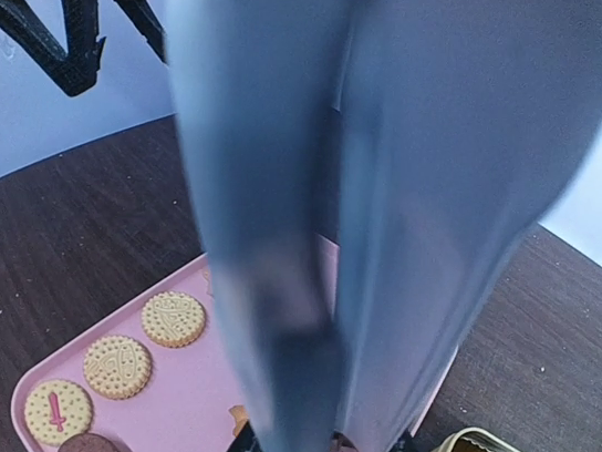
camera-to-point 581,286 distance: 40.7 cm
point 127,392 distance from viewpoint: 21.1 cm
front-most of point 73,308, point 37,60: Point 37,60
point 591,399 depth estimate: 26.9 cm
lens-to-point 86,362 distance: 21.7 cm
